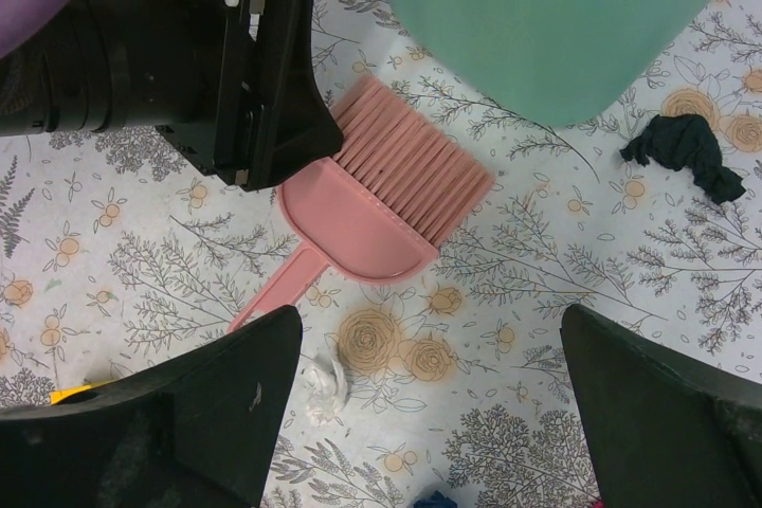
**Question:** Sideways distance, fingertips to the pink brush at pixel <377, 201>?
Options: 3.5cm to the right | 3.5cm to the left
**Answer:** 3.5cm to the left

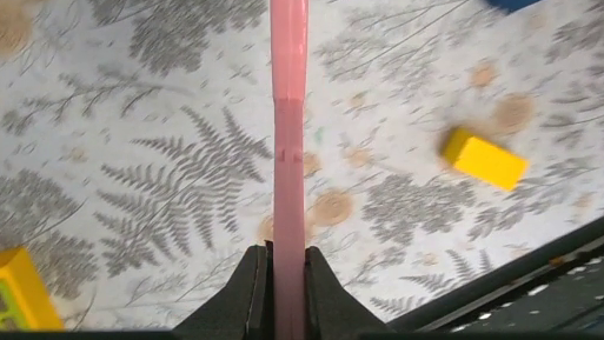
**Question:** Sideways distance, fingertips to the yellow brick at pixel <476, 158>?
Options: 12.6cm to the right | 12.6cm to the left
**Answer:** 12.6cm to the right

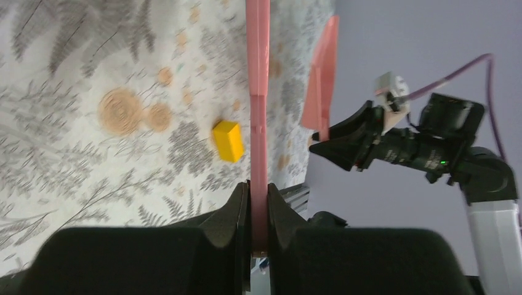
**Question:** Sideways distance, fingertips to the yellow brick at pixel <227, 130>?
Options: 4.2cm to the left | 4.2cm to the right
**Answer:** 4.2cm to the left

